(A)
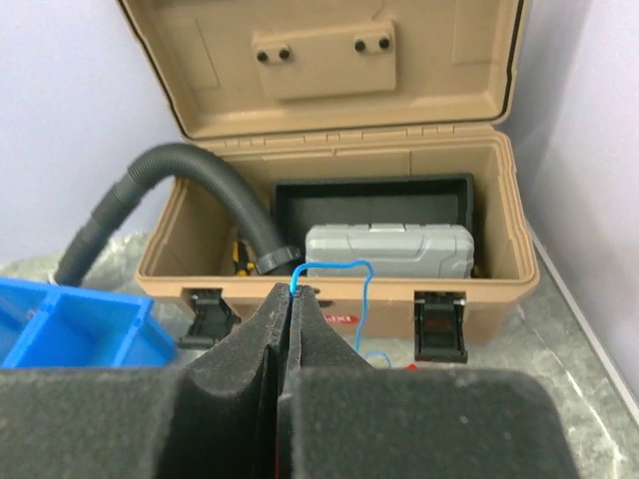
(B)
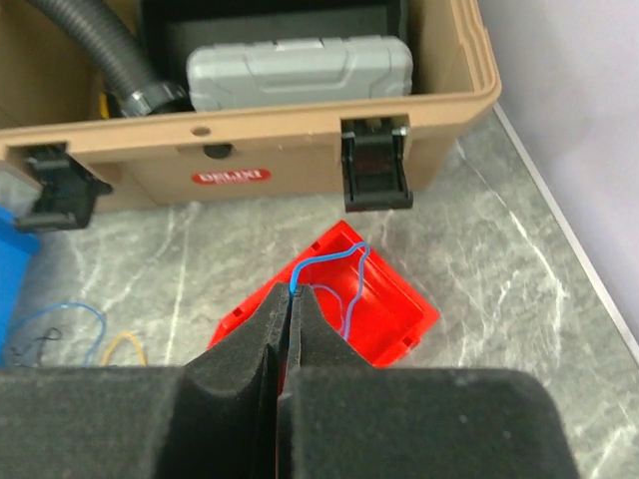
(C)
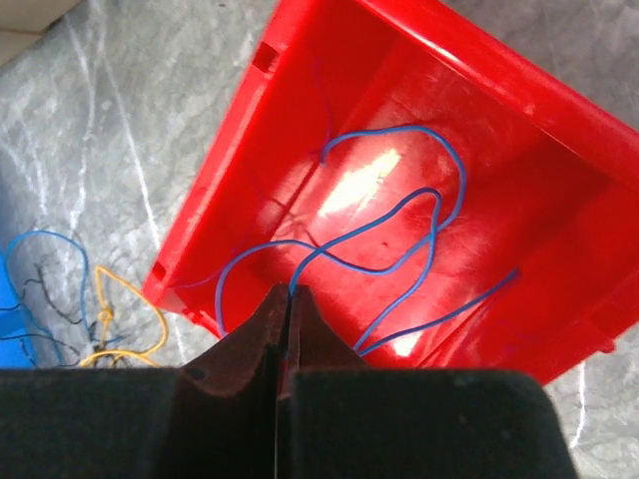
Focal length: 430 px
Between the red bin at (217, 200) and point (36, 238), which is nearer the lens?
Looks like the red bin at (217, 200).

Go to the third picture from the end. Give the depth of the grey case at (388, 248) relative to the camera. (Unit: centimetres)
51.2 cm or so.

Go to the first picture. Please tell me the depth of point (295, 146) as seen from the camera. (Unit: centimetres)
It's about 60.0 cm away.

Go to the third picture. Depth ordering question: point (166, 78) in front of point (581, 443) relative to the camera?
no

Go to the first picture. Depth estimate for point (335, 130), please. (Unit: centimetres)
Approximately 59.8 cm.

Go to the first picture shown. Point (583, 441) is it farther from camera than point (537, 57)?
no

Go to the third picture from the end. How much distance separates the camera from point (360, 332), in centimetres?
I'd estimate 55.4 cm.

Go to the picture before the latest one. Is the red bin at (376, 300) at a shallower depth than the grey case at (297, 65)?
no

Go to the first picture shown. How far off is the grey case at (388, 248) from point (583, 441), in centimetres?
Best guess: 30.3 cm.

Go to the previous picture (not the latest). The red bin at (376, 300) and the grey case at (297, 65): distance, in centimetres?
About 23.5 cm, straight-line.

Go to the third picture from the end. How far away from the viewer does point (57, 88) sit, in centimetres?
58.1 cm.

